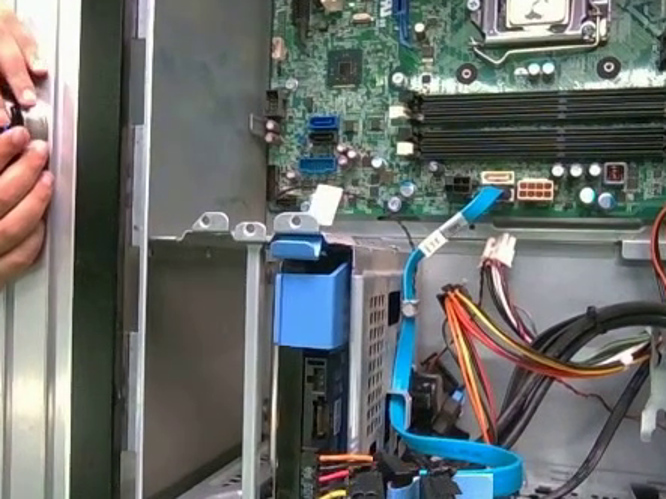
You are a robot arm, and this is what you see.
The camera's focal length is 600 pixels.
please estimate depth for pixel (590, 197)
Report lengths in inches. Around 12.1 inches.
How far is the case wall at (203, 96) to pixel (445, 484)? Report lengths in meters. 0.233 meters
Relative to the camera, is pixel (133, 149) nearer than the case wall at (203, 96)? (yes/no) Yes
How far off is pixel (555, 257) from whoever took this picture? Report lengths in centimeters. About 33.0 centimeters from the camera.
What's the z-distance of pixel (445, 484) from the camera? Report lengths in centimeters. About 15.2 centimeters.
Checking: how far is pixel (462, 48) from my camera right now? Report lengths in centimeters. Maybe 33.9 centimeters.
